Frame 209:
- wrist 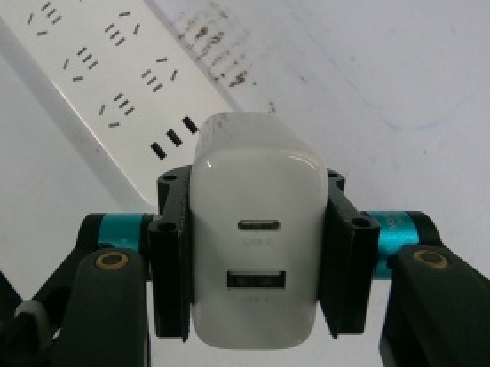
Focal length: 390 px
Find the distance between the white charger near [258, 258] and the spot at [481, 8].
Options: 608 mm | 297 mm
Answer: 297 mm
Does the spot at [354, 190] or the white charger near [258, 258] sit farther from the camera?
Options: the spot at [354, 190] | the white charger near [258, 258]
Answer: the spot at [354, 190]
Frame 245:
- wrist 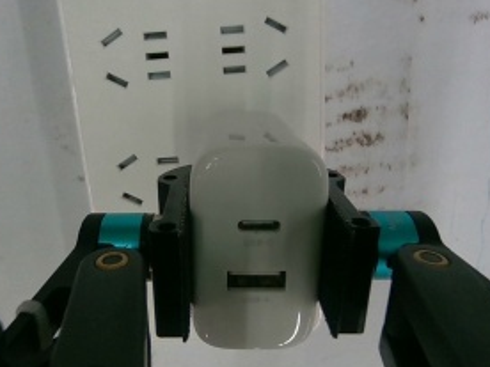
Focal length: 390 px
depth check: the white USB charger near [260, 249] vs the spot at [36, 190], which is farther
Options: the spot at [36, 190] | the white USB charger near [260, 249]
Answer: the spot at [36, 190]
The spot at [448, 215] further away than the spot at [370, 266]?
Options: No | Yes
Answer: Yes
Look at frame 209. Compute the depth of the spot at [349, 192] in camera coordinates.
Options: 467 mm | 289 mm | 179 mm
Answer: 289 mm
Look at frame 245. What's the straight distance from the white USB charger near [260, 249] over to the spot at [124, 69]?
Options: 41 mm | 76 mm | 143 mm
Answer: 76 mm
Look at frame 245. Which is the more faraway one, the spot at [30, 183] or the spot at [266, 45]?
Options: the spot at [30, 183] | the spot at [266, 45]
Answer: the spot at [30, 183]
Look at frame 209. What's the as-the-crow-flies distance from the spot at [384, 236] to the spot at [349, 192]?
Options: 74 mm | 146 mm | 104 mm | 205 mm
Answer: 205 mm
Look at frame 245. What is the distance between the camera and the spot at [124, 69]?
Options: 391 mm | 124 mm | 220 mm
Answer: 124 mm
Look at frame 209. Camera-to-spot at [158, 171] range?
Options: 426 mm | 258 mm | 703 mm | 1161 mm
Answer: 258 mm
